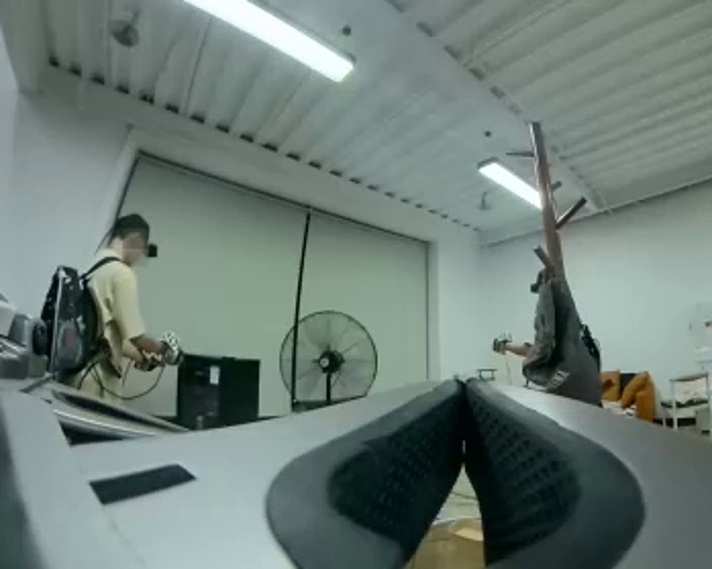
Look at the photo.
<question>From this vantage point, how far off is pixel 647,357?
A. 2.89 meters B. 0.31 meters C. 0.65 meters D. 1.37 meters</question>
<answer>A. 2.89 meters</answer>
<question>Is pixel 227,184 nearer the camera than pixel 513,172, or is it the reverse?
A. pixel 227,184 B. pixel 513,172</question>
<answer>B. pixel 513,172</answer>
<question>Of pixel 647,384 and pixel 513,35, which sits deeper in the scene?
A. pixel 647,384 B. pixel 513,35</question>
<answer>A. pixel 647,384</answer>
<question>From where this photo was taken, how far away is pixel 341,331?
A. 3.18 meters B. 0.61 meters C. 1.05 meters D. 1.83 meters</question>
<answer>A. 3.18 meters</answer>
